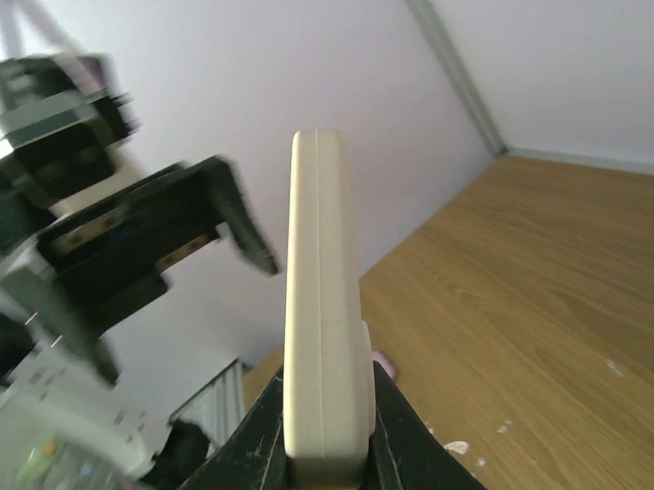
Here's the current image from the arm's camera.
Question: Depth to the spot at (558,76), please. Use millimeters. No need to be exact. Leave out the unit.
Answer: 598

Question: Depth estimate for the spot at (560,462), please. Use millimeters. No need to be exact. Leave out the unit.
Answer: 358

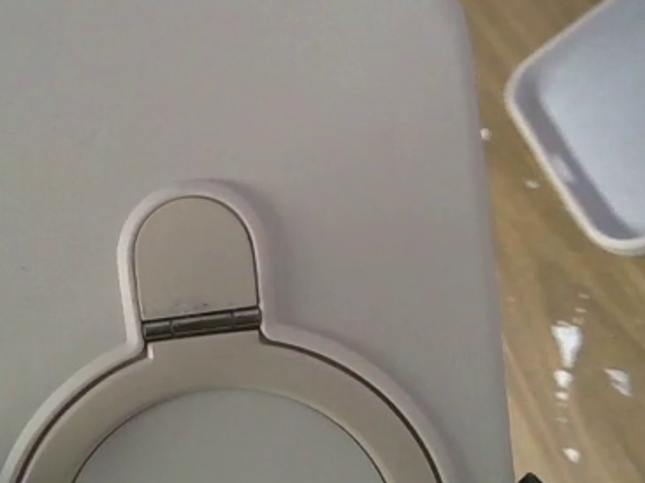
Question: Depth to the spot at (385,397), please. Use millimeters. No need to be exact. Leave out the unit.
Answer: 84

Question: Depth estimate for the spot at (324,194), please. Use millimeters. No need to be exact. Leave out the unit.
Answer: 85

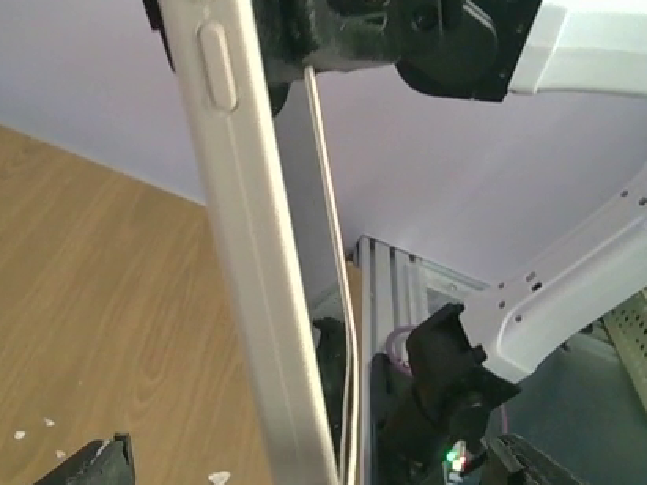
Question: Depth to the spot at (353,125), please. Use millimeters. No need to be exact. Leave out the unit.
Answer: 734

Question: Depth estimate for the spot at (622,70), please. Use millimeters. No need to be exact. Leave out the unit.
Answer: 320

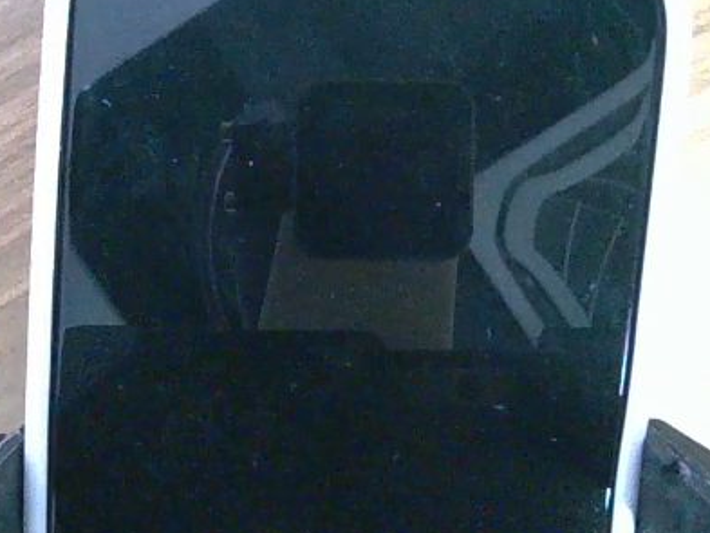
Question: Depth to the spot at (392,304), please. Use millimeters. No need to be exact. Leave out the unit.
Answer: 86

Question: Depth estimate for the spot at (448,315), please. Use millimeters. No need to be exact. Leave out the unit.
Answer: 86

